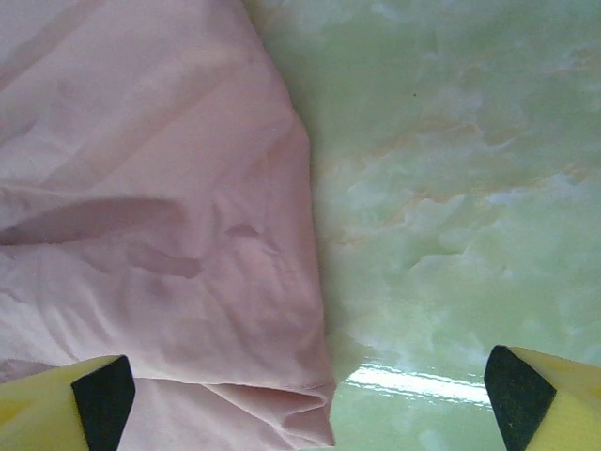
1. i need the depth for pixel [562, 153]
A rough figure will do.
6 inches
2. Of pixel [541, 402] and pixel [107, 103], is the latter farther from the camera? (yes/no)
yes
3. Looking at this photo, what's the depth of pixel [320, 262]? A rough figure will do.
8 inches
